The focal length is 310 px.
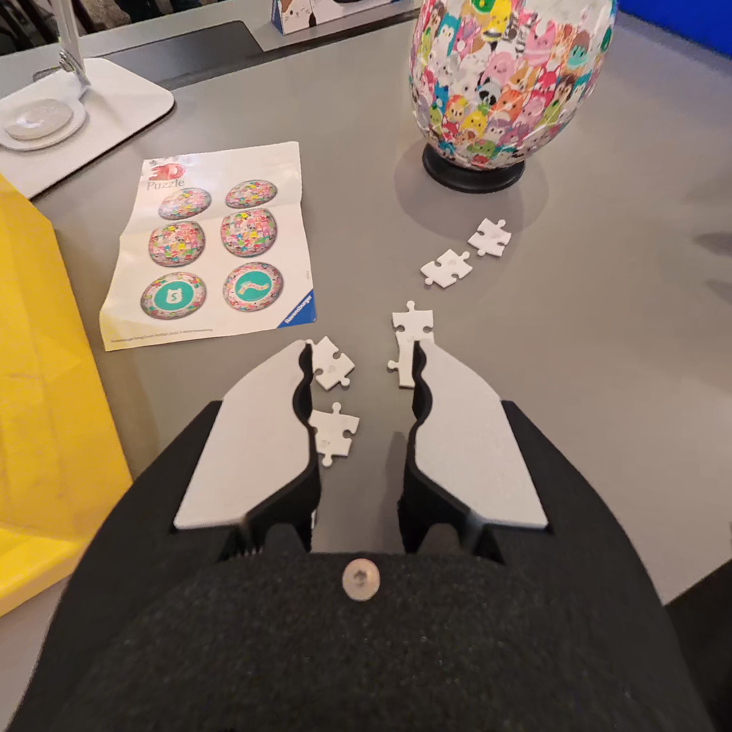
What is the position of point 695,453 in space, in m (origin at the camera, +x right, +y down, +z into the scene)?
(0.190, 0.050, 0.177)

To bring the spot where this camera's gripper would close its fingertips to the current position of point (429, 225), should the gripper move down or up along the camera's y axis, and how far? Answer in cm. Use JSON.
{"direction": "up", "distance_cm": 10.6}

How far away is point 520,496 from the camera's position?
66mm

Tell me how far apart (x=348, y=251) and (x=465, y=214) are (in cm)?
10.4

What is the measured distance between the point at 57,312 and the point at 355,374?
192 millimetres

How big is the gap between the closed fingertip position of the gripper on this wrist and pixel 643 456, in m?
0.18

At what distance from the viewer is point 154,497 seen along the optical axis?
65mm

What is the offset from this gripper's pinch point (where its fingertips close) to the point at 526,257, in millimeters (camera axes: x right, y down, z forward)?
(125, -74, 94)

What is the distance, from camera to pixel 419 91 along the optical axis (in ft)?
0.70

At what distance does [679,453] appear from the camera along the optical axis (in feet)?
0.58

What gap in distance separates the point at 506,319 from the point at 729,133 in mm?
308

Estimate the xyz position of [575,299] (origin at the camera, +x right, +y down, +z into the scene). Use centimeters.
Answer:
(15.0, -4.8, 22.0)

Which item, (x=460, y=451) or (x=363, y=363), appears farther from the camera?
(x=363, y=363)

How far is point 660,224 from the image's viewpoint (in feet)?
0.80

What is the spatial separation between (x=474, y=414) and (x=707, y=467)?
0.19m

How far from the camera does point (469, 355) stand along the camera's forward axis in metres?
0.21

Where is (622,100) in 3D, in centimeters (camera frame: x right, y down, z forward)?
(25.8, -26.6, 30.8)

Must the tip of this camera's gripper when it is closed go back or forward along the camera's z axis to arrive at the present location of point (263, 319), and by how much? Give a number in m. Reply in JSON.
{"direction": "forward", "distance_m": 0.079}

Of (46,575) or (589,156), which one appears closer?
(46,575)

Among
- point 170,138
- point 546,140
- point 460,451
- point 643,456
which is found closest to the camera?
point 460,451

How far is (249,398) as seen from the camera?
0.09 metres

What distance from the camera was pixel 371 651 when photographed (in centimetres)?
4.2

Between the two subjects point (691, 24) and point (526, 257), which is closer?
point (526, 257)

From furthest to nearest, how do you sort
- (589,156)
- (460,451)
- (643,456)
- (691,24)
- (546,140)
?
1. (691,24)
2. (589,156)
3. (546,140)
4. (643,456)
5. (460,451)

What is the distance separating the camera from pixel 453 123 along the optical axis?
20.8 cm

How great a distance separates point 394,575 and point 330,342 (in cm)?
17.1

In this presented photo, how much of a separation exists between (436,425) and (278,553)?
4.8cm
